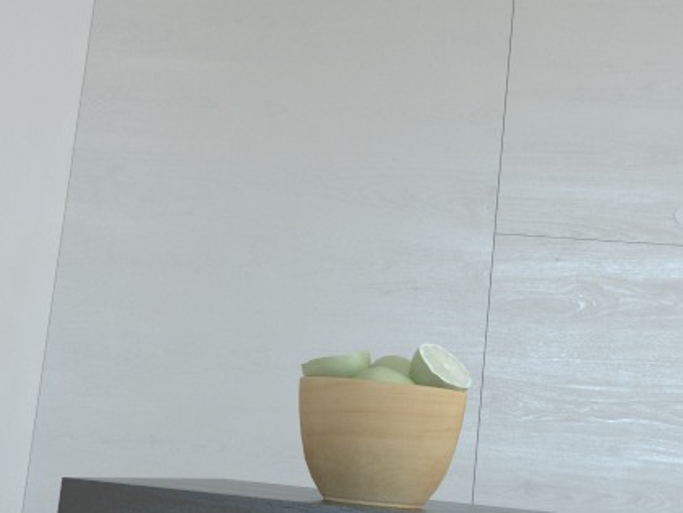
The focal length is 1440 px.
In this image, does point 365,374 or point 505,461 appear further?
point 505,461

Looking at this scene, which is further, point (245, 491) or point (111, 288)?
point (111, 288)

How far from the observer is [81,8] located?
368 centimetres

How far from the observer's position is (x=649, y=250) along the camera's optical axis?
10.9 feet

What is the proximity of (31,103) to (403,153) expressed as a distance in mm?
899

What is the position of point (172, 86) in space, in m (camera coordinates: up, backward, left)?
(0.43, -3.66, 0.43)

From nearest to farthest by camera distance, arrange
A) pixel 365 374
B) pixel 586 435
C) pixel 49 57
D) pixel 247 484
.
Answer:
pixel 365 374
pixel 247 484
pixel 586 435
pixel 49 57

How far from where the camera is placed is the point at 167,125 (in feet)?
12.0

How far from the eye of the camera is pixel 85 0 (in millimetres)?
3695

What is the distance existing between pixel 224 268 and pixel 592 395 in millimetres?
946

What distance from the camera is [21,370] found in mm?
3514

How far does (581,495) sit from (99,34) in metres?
1.68

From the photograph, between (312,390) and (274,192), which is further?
(274,192)

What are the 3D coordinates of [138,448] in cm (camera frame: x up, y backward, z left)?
(-46, -354, 49)

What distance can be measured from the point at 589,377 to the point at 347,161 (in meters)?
0.79

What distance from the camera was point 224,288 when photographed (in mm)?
3550

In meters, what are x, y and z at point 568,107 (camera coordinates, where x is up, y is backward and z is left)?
(0.36, -3.42, -0.55)

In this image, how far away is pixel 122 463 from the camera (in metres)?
3.54

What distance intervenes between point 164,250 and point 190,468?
1.76 ft

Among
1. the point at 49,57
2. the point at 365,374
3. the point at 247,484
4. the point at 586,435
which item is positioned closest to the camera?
the point at 365,374

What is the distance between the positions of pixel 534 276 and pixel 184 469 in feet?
3.15

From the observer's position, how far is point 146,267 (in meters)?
3.60

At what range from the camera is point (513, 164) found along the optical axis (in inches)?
135
